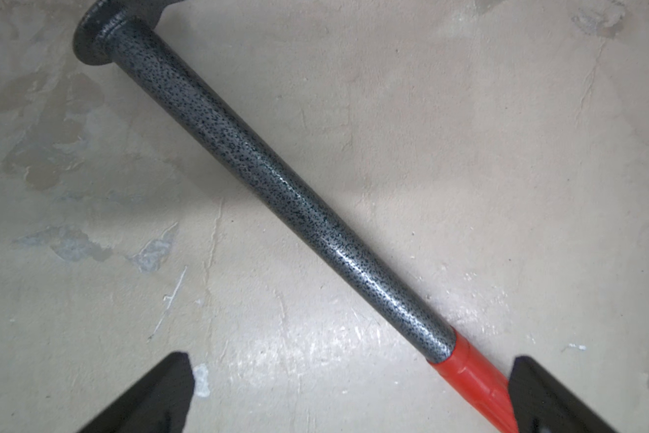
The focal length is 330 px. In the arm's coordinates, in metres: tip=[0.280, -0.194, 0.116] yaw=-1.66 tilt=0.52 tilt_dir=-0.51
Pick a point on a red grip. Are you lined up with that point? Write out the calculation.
Red grip: at (466, 370)
Where the gripper would land: (316, 278)
Error right in the image: about 0.083 m
Error up in the image: about -0.048 m
Image right, in the arm's axes = (cos(yaw), sin(yaw)) = (cos(-1.66), sin(-1.66)) = (-0.089, -0.996)
Image up, in the arm's axes = (-sin(yaw), cos(yaw)) = (0.996, -0.089)
Move = error right * image right + error up * image up = 0.083 * (-0.089, -0.996) + (-0.048) * (0.996, -0.089) = (-0.055, -0.078) m
Goal = tip + move = (0.280, -0.194) + (-0.055, -0.078) = (0.225, -0.272) m
Distance to move = sqrt((-0.055)^2 + (-0.078)^2) = 0.095 m
Lined up (within 0.02 m)? 0.095 >= 0.02, so no
